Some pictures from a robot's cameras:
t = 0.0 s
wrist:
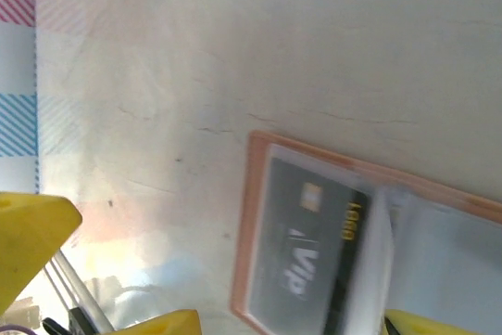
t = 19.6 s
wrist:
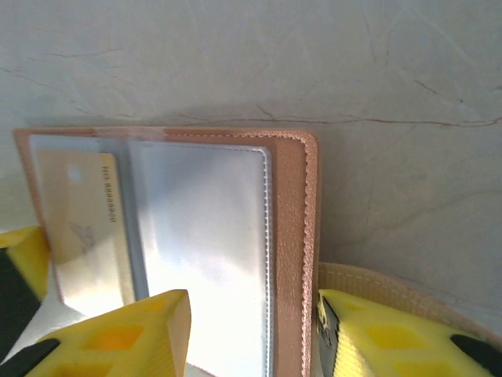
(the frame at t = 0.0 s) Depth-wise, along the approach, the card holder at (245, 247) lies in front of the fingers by 10 cm.
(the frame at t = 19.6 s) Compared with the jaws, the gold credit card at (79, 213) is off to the left.
